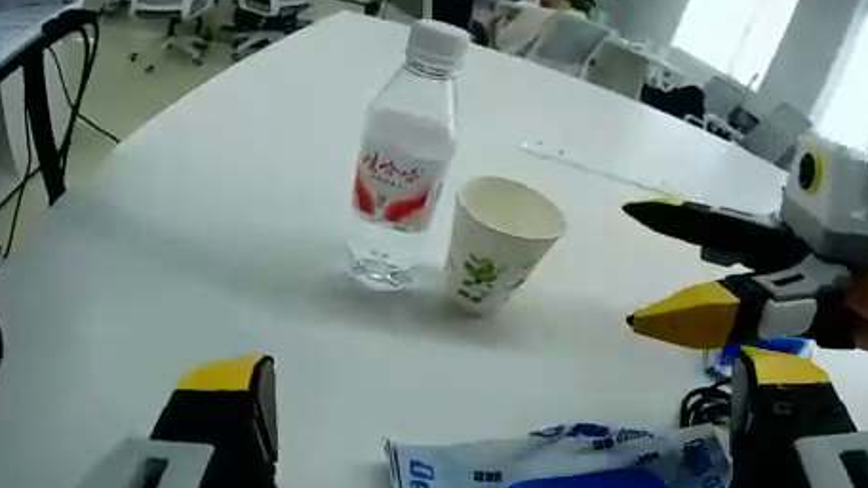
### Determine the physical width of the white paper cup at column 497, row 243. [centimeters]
approximately 6.6 centimeters

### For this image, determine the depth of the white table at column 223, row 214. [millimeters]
approximately 270 millimeters

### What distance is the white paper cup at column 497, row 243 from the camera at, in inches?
approximately 9.5 inches

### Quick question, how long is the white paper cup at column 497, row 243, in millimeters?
approximately 95 millimeters

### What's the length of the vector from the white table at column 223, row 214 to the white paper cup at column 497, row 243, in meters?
approximately 0.220 meters

